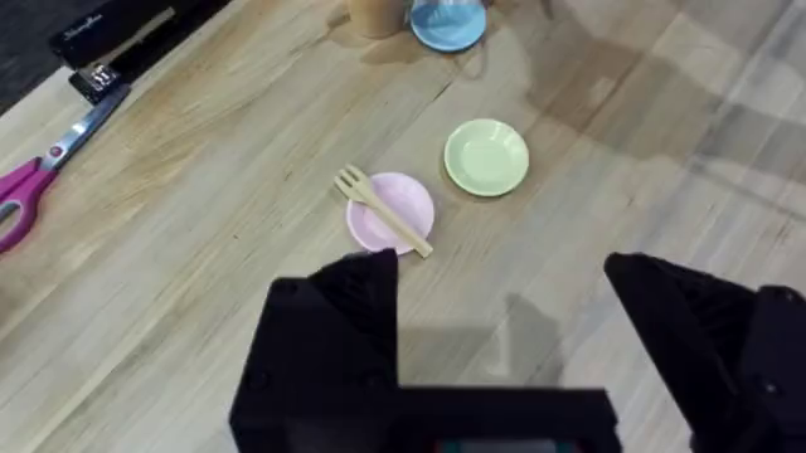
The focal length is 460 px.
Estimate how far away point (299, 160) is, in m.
0.44
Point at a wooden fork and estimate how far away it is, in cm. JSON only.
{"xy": [354, 183], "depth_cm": 41.7}
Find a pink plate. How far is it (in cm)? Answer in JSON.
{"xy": [401, 190], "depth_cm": 42.5}
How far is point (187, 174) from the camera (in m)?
0.43
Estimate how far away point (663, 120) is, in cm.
45.7
